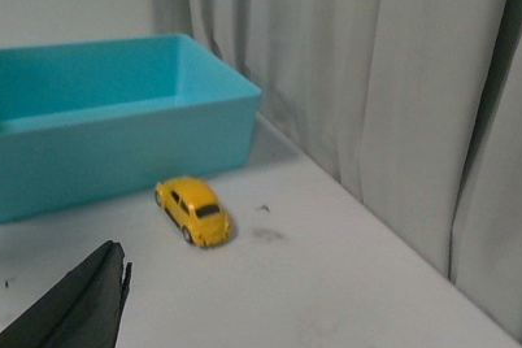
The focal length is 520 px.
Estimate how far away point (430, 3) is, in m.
0.42
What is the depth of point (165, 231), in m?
0.53
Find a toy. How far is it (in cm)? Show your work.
Pixel: (194, 209)
Opposite edges: (171, 180), (224, 242)
Apparent span = √((224 - 171)² + (242 - 180)²) = 82 px
Actual span ≈ 8.5 cm
Distance = focal length × actual span / apparent span = 520 × 8.5 / 82 = 53.9 cm
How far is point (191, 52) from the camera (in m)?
0.72
